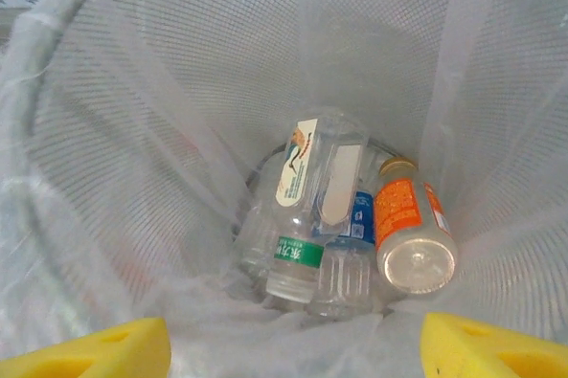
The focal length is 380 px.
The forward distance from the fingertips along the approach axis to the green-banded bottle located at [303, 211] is 20 cm.
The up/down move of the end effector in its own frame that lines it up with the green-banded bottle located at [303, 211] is 8 cm down.
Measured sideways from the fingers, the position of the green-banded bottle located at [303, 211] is 1 cm to the right.
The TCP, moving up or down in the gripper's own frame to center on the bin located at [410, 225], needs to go 6 cm down.
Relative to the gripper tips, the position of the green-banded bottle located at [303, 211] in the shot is higher.
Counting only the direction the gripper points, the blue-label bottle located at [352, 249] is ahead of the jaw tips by 22 cm.
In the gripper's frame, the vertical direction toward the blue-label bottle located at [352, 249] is down.
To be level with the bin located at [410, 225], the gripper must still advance 16 cm.
